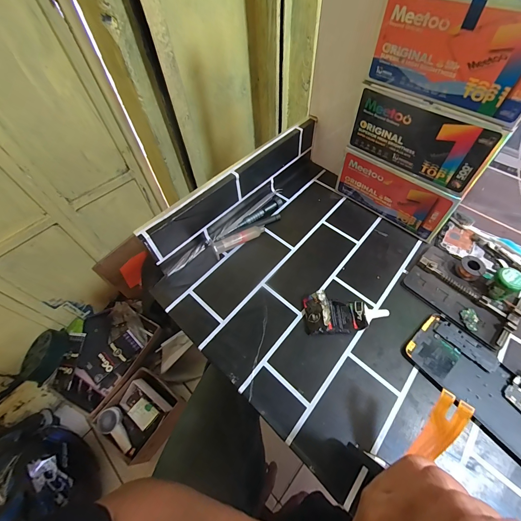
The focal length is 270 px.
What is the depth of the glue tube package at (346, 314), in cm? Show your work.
Opposite edges: (302, 312), (389, 312)
Physical size: about 11.2 cm
Size in pixels = 389 - 302 = 87 px
Distance = focal length * physical size / size in pixels = 270 * 11.2 / 87 = 34.8 cm
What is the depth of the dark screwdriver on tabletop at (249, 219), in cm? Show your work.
Opposite edges: (225, 236), (280, 197)
Physical size: about 11.3 cm
Size in pixels = sqrt((280 - 225)^2 + (236 - 197)^2) = 67 px
Distance = focal length * physical size / size in pixels = 270 * 11.3 / 67 = 45.5 cm
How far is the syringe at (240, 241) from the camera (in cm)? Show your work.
Opposite edges: (212, 250), (264, 228)
Physical size: about 8.8 cm
Size in pixels = sqrt((264 - 212)^2 + (250 - 228)^2) = 56 px
Distance = focal length * physical size / size in pixels = 270 * 8.8 / 56 = 42.4 cm
